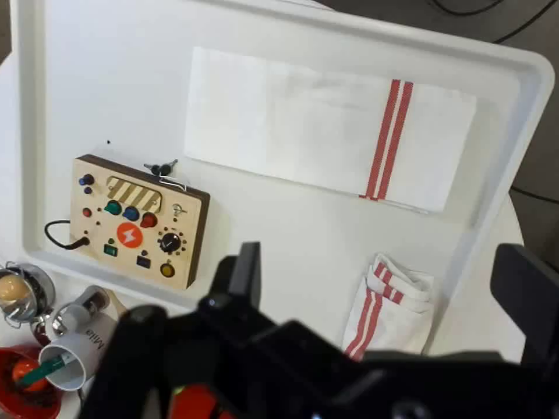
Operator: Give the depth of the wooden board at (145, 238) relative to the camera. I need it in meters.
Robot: ~0.602 meters
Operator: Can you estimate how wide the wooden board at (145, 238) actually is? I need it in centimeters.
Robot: ~20.0 centimeters
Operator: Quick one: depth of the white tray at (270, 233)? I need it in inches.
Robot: ~23.3 inches
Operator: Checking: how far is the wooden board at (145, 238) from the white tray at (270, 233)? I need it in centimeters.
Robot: ~17.7 centimeters
